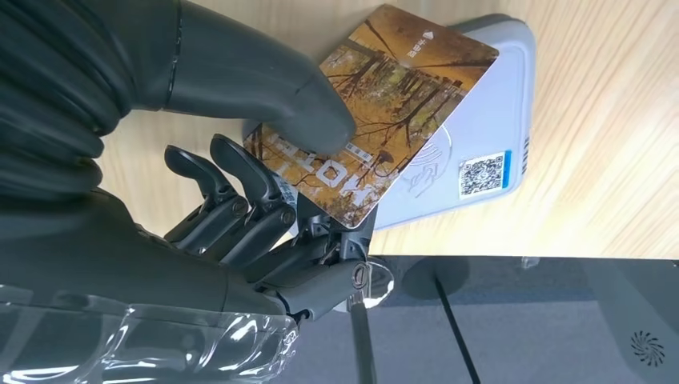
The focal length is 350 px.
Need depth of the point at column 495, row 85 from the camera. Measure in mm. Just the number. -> 156
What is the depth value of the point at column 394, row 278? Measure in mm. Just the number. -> 991
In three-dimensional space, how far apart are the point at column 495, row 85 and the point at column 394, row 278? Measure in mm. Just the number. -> 888
